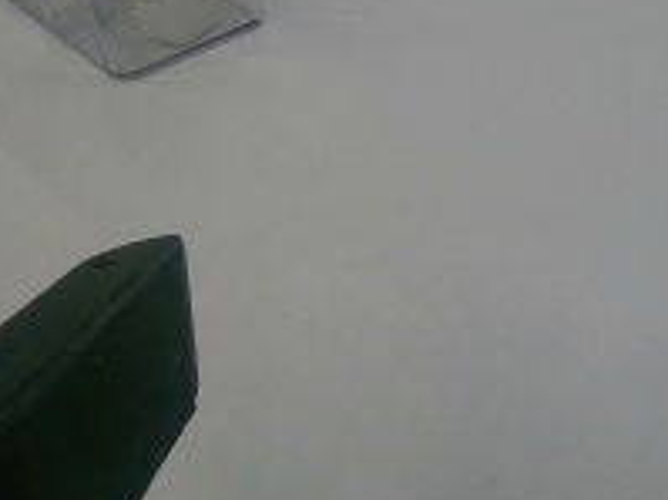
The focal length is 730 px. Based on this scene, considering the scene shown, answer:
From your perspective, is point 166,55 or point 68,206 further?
point 166,55

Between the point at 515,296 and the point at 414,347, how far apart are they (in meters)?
0.03

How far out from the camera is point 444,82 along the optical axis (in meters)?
0.23

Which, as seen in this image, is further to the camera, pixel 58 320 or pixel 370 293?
pixel 370 293

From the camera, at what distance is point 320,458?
141mm

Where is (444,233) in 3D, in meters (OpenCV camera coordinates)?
(0.028, -0.004, 0.182)

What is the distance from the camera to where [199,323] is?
0.17 m

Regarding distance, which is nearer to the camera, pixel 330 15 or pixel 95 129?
pixel 95 129

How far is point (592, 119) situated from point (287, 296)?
108mm

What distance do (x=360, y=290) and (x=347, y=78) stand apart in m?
0.09

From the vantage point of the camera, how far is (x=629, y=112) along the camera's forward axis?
0.21 meters

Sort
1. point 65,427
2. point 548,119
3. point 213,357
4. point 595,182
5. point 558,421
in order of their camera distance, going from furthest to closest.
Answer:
point 548,119, point 595,182, point 213,357, point 558,421, point 65,427

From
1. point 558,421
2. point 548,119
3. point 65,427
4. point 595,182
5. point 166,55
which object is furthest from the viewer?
point 166,55

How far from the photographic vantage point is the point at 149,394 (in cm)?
8.1

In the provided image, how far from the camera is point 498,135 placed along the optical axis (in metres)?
0.21

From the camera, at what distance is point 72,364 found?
6.9 centimetres

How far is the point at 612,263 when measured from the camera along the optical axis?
168 millimetres

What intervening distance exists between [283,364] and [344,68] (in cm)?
12.0

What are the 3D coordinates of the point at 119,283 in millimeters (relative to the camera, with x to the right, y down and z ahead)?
(-22, 3, 80)

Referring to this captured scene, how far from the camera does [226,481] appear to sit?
140 millimetres

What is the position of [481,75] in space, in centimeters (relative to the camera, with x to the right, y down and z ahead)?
(4.8, -5.7, 23.2)

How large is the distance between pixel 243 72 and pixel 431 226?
0.322 ft
